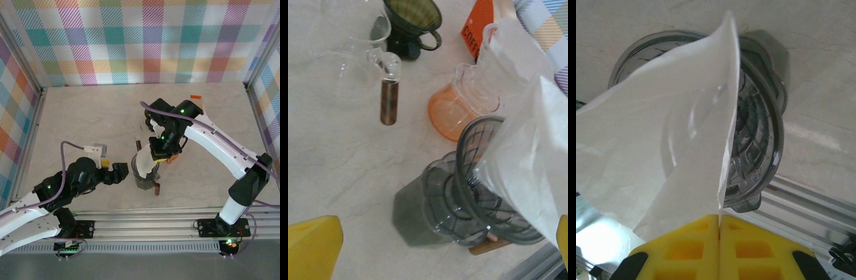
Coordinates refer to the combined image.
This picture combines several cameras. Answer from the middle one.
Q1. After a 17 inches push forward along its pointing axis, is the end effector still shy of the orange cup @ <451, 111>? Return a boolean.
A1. false

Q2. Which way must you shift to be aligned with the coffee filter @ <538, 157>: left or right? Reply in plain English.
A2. I'm going with right.

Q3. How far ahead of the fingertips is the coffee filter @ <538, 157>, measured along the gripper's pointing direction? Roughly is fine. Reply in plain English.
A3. That'd be 3 inches.

